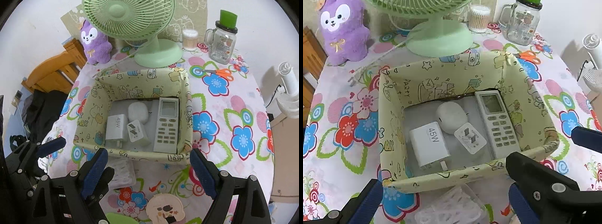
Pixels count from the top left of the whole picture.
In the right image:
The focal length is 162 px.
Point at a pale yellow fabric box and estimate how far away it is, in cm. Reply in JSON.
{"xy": [390, 120], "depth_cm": 18.3}
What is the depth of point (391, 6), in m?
0.196
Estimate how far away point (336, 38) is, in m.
0.270
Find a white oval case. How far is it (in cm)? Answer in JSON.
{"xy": [451, 117], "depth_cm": 24.4}
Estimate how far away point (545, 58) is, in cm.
35.2
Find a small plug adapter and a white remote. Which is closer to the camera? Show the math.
Small plug adapter: pixel (470, 138), depth ≈ 20.6 cm
White remote: pixel (497, 123), depth ≈ 23.9 cm
Depths: 20.6 < 23.9
Answer: small plug adapter
